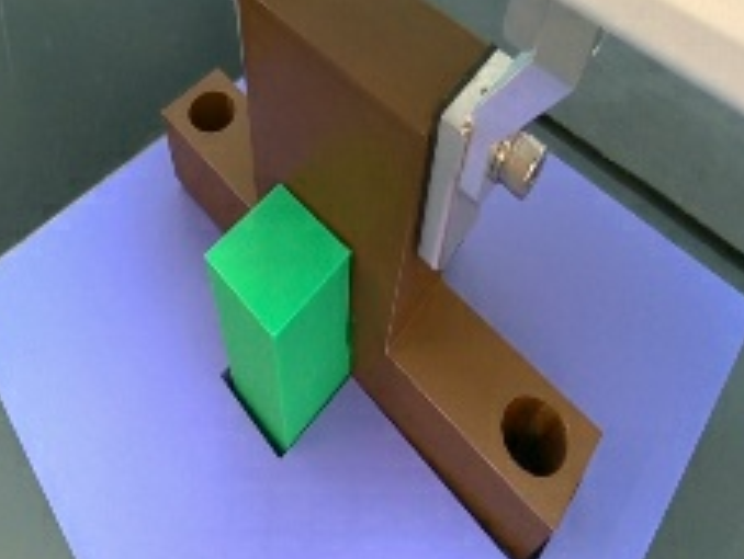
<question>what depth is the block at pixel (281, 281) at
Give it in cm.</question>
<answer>14.1 centimeters</answer>
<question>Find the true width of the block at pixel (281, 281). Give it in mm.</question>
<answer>39 millimeters</answer>
